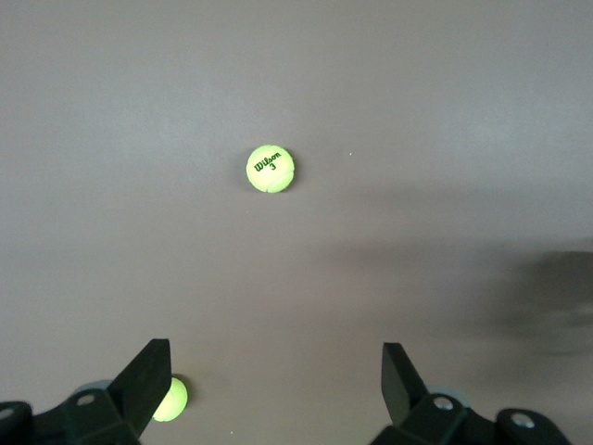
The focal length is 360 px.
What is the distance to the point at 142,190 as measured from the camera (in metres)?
0.567

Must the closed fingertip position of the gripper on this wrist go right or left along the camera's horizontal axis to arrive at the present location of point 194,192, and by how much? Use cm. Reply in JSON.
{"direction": "left", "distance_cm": 15.6}

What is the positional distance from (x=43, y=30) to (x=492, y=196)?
72.4 centimetres

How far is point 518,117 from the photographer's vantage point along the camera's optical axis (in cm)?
54.1

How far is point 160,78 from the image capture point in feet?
1.760

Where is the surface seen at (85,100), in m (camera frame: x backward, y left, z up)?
(-0.543, 0.326, 0.192)

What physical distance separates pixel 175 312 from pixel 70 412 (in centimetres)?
53.1

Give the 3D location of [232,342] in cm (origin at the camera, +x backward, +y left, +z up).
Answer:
(-61.3, 11.5, -19.8)

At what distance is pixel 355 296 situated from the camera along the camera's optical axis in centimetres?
59.5

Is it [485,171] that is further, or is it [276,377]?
[276,377]

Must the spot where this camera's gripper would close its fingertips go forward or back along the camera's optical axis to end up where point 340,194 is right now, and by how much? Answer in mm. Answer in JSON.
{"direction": "forward", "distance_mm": 401}

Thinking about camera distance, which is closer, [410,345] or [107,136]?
[107,136]

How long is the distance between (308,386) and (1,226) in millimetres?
575

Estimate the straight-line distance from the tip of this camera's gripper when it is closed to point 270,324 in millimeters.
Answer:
456

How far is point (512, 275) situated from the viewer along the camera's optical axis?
0.586m

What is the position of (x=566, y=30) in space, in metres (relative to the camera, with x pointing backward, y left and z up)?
(-0.519, -0.388, 0.285)

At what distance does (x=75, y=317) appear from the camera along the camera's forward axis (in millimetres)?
608

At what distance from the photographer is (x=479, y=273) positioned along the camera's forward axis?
23.04 inches

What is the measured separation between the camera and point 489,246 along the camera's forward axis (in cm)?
57.7

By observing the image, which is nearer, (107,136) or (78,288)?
(107,136)

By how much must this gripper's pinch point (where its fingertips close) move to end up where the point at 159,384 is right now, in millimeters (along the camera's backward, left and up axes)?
(22, 46, -1)

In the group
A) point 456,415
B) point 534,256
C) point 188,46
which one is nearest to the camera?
point 456,415

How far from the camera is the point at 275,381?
2.051 feet

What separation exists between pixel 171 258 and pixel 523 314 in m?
0.592

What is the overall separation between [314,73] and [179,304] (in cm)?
42.8

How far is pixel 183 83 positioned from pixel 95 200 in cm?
23.3

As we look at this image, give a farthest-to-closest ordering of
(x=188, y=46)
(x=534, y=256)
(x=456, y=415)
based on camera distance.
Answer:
(x=534, y=256) → (x=188, y=46) → (x=456, y=415)
